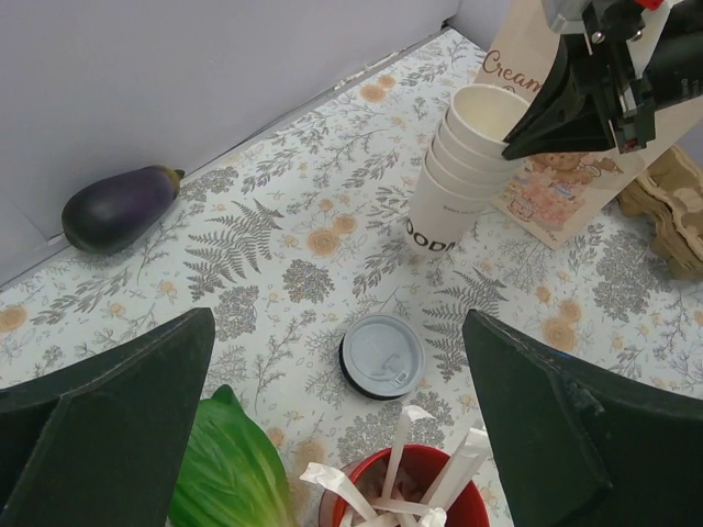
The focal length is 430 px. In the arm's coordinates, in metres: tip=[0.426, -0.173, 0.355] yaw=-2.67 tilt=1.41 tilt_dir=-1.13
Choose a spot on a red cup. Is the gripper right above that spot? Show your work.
Red cup: pixel (423, 461)
Spot straight below the gripper: (299, 449)
Offset right in the image ≈ 0.090 m
Offset up in the image ≈ -0.022 m
Image right, in the arm's axes = (cos(yaw), sin(yaw)) = (cos(-2.67), sin(-2.67)) = (-0.891, -0.454)
Image up, in the arm's axes = (-sin(yaw), cos(yaw)) = (0.454, -0.891)
Move = offset right · image right + offset up · image up = 0.090 · (-0.891, -0.454) + (-0.022) · (0.454, -0.891) = (-0.090, -0.021) m
Target = tip + move = (0.426, -0.173) + (-0.090, -0.021) = (0.336, -0.194) m
Distance to move = √((-0.090)² + (-0.021)²) = 0.092 m
Lined up (within 0.02 m)? 0.092 ≥ 0.02, so no
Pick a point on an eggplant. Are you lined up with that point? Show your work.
Eggplant: pixel (113, 211)
Spot straight below the gripper: (299, 449)
Offset right in the image ≈ -0.213 m
Offset up in the image ≈ 0.224 m
Image right, in the arm's axes = (cos(yaw), sin(yaw)) = (cos(-2.67), sin(-2.67)) = (-0.891, -0.454)
Image up, in the arm's axes = (-sin(yaw), cos(yaw)) = (0.454, -0.891)
Move = offset right · image right + offset up · image up = -0.213 · (-0.891, -0.454) + 0.224 · (0.454, -0.891) = (0.291, -0.103) m
Target = tip + move = (0.426, -0.173) + (0.291, -0.103) = (0.717, -0.276) m
Distance to move = √(0.291² + (-0.103)²) = 0.309 m
Lined up (within 0.02 m)? 0.309 ≥ 0.02, so no
